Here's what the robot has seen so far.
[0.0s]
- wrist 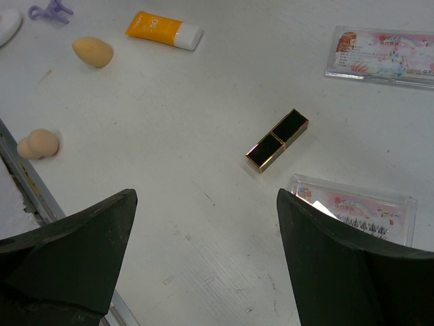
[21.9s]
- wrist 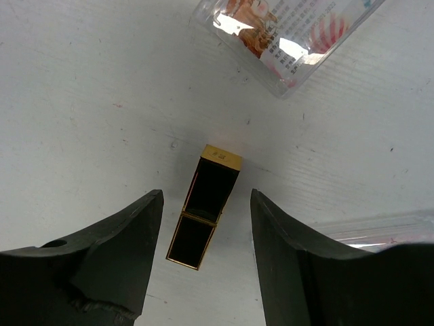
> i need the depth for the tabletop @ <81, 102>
It's roughly 6.3 inches from the lens.
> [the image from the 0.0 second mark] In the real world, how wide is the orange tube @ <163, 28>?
It's about 1.4 inches across.
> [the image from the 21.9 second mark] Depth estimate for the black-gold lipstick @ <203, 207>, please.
Roughly 5.9 inches from the viewpoint.
